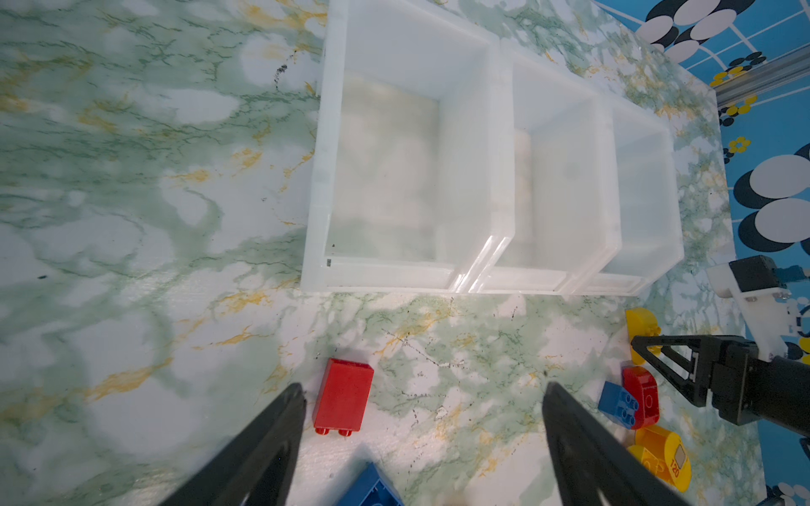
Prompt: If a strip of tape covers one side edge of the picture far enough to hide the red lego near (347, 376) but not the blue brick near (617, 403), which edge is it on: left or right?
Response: Left

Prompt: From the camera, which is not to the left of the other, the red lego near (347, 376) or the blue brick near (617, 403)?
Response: The blue brick

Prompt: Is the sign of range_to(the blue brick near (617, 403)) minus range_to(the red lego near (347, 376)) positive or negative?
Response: Positive

